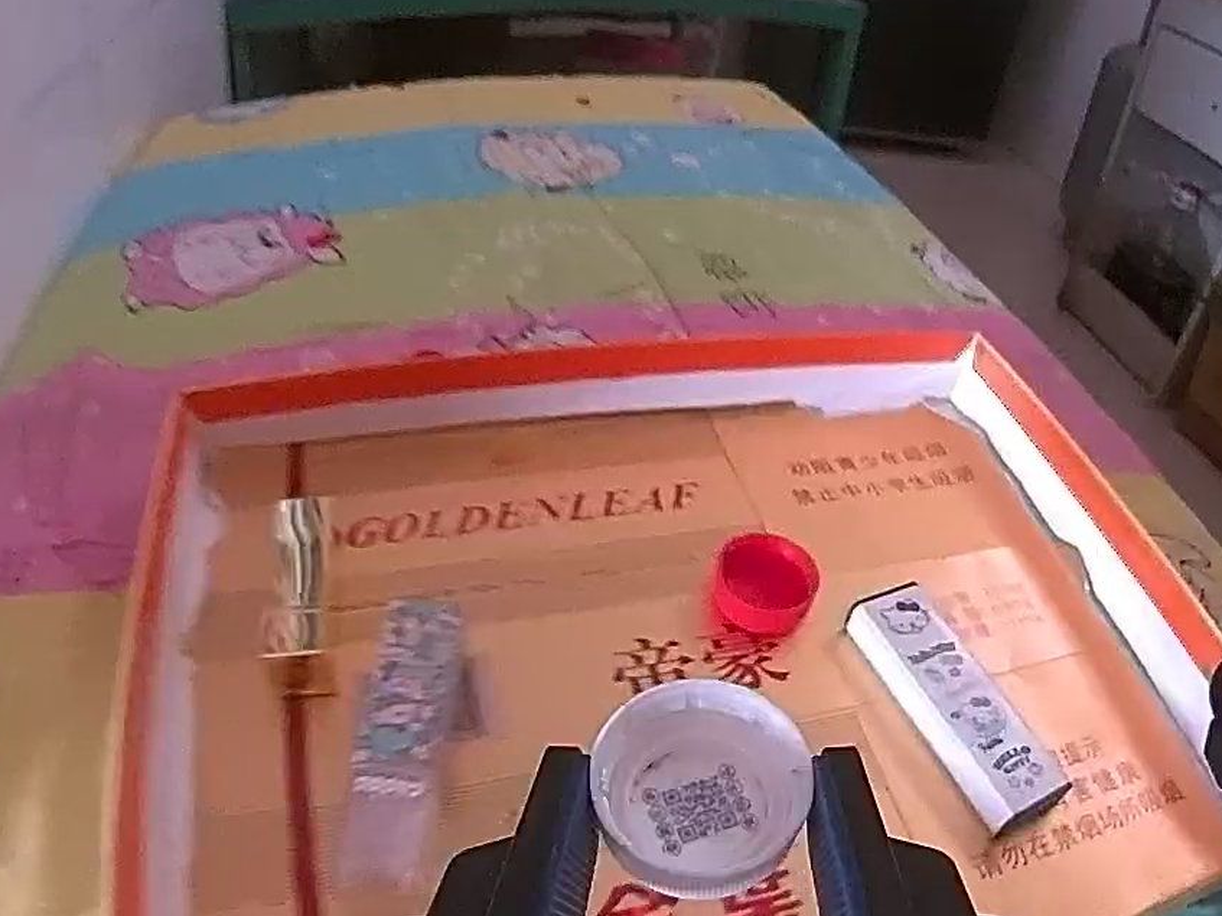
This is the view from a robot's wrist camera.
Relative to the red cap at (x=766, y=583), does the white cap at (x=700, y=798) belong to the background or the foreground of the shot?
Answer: the foreground
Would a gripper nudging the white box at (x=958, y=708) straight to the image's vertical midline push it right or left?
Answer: left
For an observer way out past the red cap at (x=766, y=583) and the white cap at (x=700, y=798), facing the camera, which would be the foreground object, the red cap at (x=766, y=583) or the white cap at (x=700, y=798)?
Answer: the red cap
